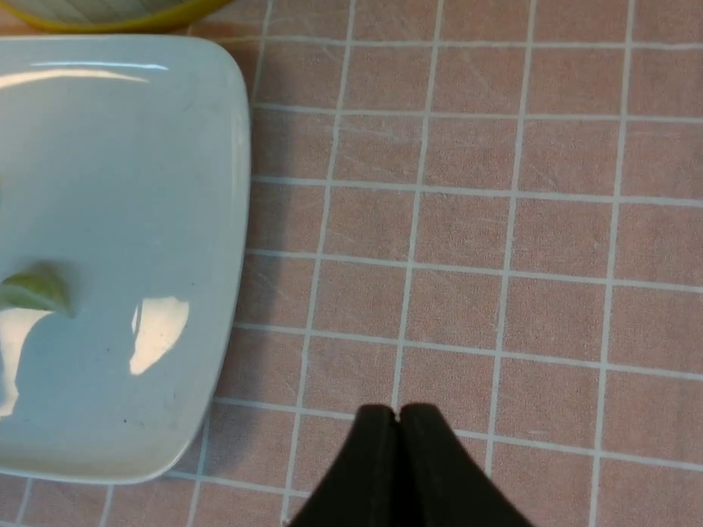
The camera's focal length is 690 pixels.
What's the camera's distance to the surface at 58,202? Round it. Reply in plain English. The surface at 58,202 is at a depth of 40 cm.
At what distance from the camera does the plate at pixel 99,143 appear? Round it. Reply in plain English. In this image, the depth of the plate at pixel 99,143 is roughly 40 cm.
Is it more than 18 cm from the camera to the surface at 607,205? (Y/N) Y.
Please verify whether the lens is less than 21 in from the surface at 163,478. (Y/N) Y.
